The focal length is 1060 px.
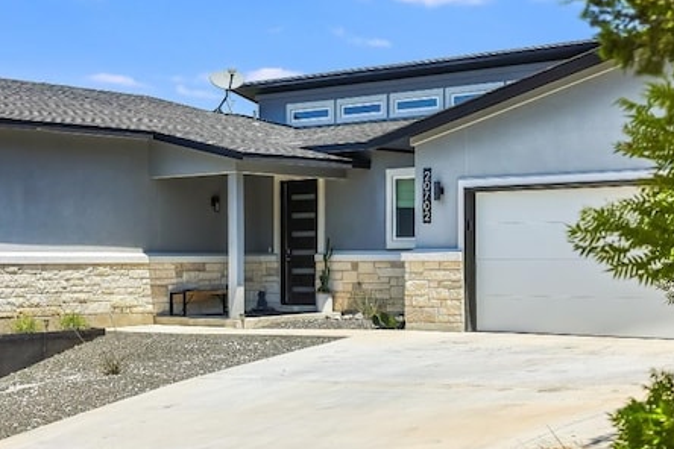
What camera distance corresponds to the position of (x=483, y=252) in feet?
51.5

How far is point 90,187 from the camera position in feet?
57.6

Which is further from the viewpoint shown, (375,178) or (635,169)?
(375,178)

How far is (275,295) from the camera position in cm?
2000

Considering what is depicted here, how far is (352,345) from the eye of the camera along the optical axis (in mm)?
14216

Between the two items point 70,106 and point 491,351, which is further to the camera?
point 70,106

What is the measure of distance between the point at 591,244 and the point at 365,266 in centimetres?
1431

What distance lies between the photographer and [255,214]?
66.8ft

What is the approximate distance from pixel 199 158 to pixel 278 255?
2988mm

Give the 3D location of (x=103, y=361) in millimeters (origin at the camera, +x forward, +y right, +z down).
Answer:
(13897, -3073, 1813)

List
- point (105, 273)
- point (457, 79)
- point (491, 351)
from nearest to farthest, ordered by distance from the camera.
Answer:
point (491, 351) → point (105, 273) → point (457, 79)

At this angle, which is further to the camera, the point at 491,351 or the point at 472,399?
the point at 491,351

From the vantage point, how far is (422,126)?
15.9 meters

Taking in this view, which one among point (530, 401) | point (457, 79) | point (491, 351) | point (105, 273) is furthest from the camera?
point (457, 79)

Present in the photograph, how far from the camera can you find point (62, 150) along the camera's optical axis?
56.5 feet

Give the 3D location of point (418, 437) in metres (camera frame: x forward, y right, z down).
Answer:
(8.59, 0.65, 1.71)

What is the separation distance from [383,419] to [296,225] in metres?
10.8

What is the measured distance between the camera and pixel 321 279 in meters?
19.2

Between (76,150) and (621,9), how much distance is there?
14.8 m

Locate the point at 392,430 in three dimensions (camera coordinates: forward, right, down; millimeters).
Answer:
(8949, 463, 1723)

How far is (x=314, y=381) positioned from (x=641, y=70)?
8.27 metres

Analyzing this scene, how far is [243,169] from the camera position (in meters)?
17.6

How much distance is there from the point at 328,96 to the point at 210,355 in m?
10.0
